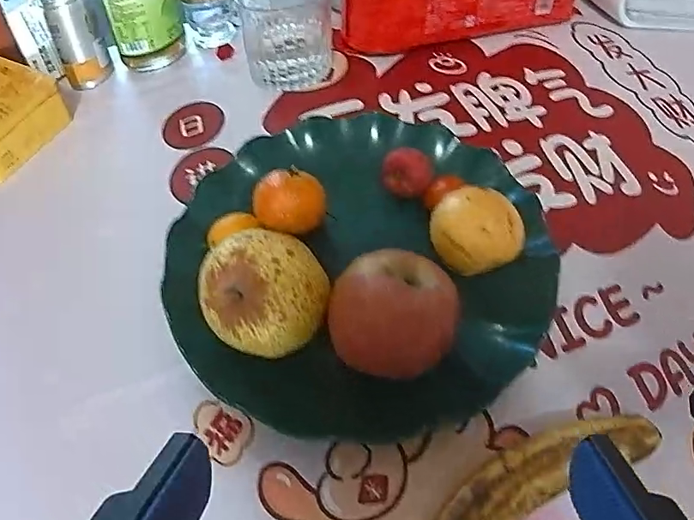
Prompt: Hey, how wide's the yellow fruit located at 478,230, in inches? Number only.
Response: 2.1

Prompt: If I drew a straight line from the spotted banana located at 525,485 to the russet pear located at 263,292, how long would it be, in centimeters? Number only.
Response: 15.8

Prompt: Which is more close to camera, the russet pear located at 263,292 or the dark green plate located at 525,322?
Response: russet pear

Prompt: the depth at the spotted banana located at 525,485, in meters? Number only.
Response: 0.234

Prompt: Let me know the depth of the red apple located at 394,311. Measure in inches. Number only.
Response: 9.9

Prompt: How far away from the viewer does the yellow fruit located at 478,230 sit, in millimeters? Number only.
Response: 292

